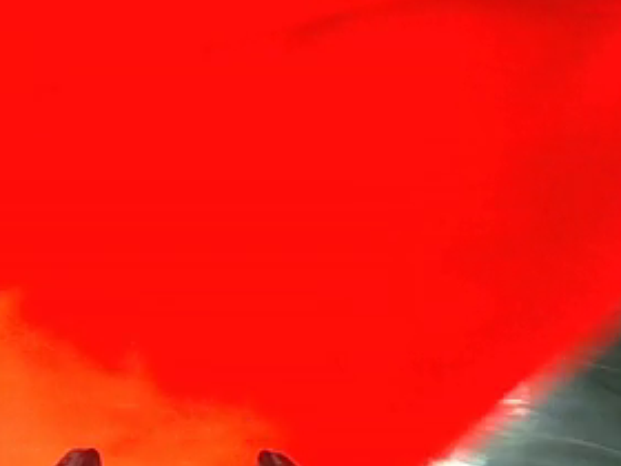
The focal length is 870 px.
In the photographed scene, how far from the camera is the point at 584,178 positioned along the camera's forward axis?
0.477 ft

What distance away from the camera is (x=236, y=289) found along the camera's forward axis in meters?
0.157

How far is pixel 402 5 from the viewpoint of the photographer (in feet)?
0.455

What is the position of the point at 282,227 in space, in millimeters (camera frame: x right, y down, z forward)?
(-5, -1, 153)

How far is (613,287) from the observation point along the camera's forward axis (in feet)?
0.497

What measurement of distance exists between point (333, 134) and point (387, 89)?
11 mm

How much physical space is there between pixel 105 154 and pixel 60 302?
3.1 cm

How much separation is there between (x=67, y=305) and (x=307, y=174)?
0.171 feet

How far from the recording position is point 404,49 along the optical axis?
141mm

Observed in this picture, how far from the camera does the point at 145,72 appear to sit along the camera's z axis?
146 mm

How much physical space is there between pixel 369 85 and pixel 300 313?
0.135ft

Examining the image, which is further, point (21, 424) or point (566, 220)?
point (21, 424)

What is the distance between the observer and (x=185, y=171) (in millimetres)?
152

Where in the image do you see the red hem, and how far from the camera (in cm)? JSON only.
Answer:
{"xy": [242, 85], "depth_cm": 14.6}

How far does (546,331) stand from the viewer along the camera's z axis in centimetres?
15.5

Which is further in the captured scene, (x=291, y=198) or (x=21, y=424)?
(x=21, y=424)

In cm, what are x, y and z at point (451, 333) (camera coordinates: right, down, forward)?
(2.4, 1.8, 15.5)

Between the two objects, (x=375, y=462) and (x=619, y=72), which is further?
(x=375, y=462)
